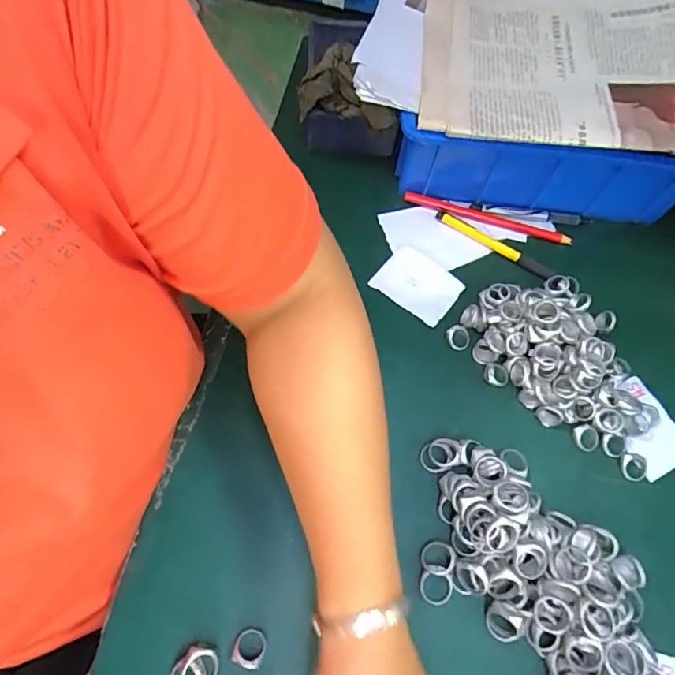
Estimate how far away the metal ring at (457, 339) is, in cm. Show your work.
Edge pixels: (458, 324), (458, 351)
Physical size across the line of sight ≈ 2.3 cm
Size in pixels = 351 - 324 = 27 px
Focal length ≈ 470 px
Distance = focal length * physical size / size in pixels = 470 * 2.3 / 27 = 40.0 cm
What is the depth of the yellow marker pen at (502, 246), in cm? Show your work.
Edge pixels: (437, 213), (551, 277)
Physical size across the line of sight ≈ 12.6 cm
Size in pixels = sqrt((551 - 437)^2 + (277 - 213)^2) = 131 px
Distance = focal length * physical size / size in pixels = 470 * 12.6 / 131 = 45.2 cm
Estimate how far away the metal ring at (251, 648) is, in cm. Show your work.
Edge pixels: (256, 628), (243, 668)
Physical size across the line of sight ≈ 2.7 cm
Size in pixels = sqrt((256 - 243)^2 + (668 - 628)^2) = 42 px
Distance = focal length * physical size / size in pixels = 470 * 2.7 / 42 = 30.2 cm
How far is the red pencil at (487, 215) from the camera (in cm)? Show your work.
Edge pixels: (403, 195), (572, 241)
Physical size across the line of sight ≈ 17.5 cm
Size in pixels = sqrt((572 - 403)^2 + (241 - 195)^2) = 175 px
Distance = focal length * physical size / size in pixels = 470 * 17.5 / 175 = 47.0 cm
